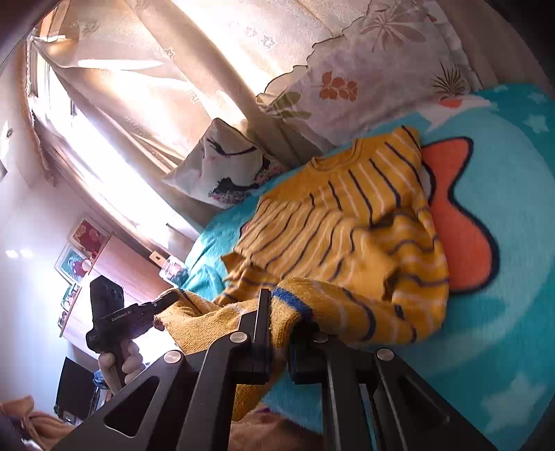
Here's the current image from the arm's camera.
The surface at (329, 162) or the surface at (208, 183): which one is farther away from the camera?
The surface at (208, 183).
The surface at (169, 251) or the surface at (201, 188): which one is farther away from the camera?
The surface at (169, 251).
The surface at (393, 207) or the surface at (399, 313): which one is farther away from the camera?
The surface at (393, 207).
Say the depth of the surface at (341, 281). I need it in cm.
Roughly 21.5 cm.
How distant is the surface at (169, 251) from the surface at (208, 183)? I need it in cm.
Roughly 93.8 cm.
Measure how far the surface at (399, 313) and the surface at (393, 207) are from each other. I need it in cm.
Roughly 13.5 cm.
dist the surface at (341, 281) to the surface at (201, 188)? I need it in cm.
Roughly 57.2 cm.
